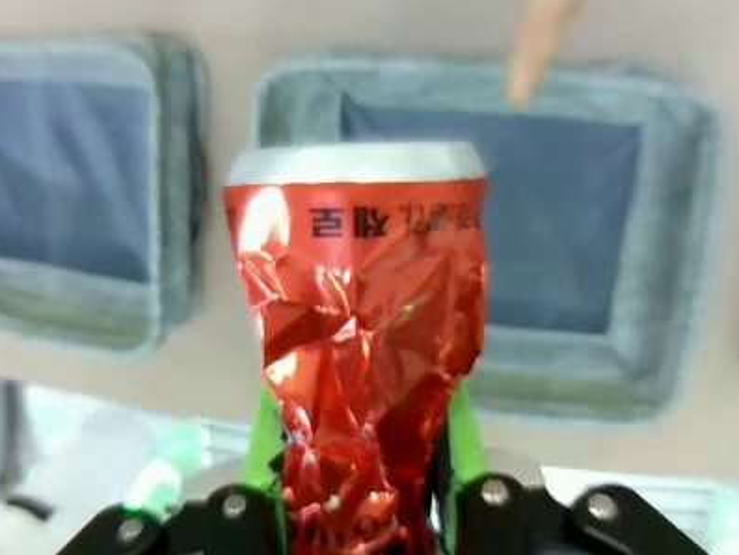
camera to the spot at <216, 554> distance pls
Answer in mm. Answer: 95 millimeters
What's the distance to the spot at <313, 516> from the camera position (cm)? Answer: 11.6 centimeters
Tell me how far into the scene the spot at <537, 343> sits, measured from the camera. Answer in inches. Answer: 19.4 inches
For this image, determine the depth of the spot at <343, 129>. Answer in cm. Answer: 46.4 centimeters
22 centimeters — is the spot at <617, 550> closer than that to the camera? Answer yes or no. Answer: yes
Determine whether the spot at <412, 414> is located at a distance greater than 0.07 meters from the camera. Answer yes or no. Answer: yes
